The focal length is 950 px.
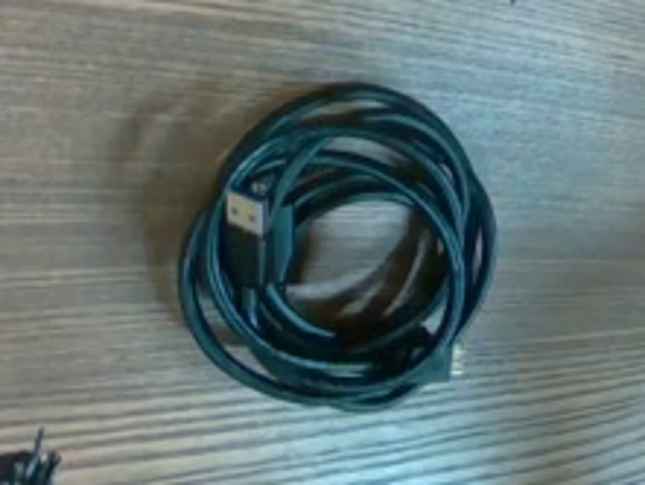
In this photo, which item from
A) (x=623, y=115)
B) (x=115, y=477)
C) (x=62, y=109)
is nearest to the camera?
(x=62, y=109)

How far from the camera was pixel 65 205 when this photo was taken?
11.72 inches

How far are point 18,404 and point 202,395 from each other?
5.7 cm

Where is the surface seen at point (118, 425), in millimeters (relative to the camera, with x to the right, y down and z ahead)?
(-63, 58, 329)

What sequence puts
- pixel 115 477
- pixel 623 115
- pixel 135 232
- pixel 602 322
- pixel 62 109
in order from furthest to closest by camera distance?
pixel 602 322, pixel 623 115, pixel 115 477, pixel 135 232, pixel 62 109

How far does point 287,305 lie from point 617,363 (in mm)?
195

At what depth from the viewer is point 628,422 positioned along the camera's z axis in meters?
0.451

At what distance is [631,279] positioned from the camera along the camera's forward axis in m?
0.419

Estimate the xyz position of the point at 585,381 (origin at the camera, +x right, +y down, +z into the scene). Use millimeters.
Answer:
(121, 64, 426)

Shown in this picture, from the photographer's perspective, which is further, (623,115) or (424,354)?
(623,115)

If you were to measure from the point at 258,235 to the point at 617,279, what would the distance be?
0.199 metres

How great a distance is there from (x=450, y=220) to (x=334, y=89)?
0.209 feet

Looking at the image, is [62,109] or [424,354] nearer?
[62,109]

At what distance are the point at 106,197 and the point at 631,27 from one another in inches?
8.46

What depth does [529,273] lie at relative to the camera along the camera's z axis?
0.390m

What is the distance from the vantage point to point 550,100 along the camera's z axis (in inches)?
14.36

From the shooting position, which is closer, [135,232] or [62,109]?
[62,109]

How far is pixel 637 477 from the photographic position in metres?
0.469

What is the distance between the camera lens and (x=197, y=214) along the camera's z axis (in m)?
0.316

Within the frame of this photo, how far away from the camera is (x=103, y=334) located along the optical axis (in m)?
0.316

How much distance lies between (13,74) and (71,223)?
4.7 cm

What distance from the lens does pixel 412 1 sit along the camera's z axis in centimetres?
32.3

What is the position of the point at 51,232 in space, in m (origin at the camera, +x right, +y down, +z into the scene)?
(-0.077, -0.004, 0.299)
